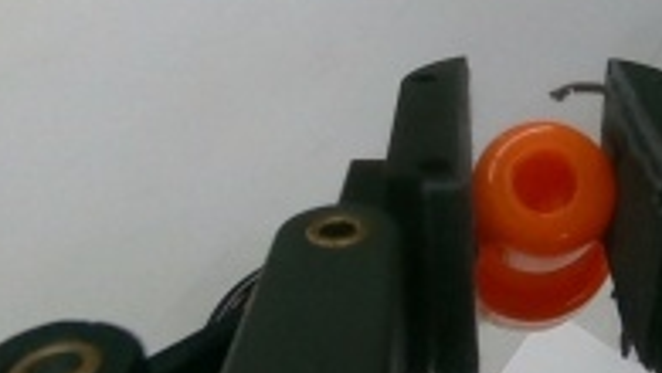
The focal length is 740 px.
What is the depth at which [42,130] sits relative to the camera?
299mm

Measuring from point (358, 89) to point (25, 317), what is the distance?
0.141m

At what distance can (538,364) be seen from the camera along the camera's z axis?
8.65 inches

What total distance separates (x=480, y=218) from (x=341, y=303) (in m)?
0.038

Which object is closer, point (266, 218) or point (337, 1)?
point (266, 218)

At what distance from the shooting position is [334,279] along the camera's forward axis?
0.235 feet

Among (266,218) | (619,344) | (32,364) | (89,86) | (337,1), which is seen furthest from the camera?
(337,1)

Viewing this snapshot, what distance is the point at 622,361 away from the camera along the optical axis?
8.56 inches

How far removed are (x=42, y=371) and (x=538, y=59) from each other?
0.276 metres

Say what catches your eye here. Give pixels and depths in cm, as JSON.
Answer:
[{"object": "small orange spool", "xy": [541, 215], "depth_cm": 9.8}]

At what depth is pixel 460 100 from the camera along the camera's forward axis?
0.101 meters

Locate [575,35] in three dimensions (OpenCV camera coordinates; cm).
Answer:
(10.9, -6.8, 31.7)

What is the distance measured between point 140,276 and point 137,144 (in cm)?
5.9

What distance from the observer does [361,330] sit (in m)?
0.065

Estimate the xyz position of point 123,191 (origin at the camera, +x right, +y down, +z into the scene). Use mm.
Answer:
(-70, 2, 277)

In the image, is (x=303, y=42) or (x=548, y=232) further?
(x=303, y=42)

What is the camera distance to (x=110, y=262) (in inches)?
10.18

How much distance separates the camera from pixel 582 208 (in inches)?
3.83
